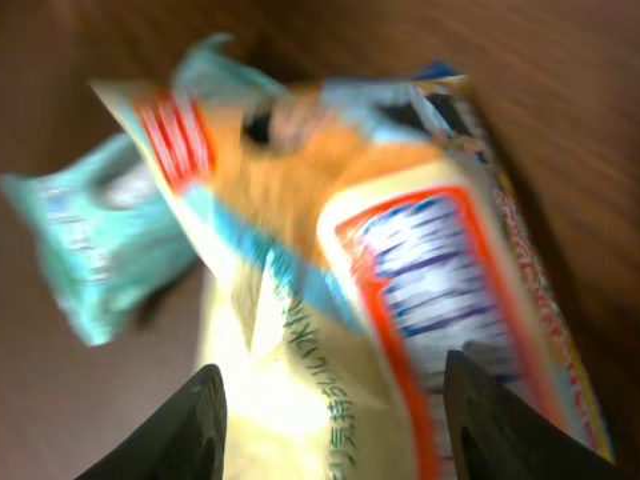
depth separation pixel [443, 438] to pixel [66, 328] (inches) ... 3.8
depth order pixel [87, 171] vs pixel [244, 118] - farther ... pixel [87, 171]
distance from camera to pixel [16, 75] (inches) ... 9.7
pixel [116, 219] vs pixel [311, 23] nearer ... pixel [116, 219]
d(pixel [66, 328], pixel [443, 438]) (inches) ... 6.8
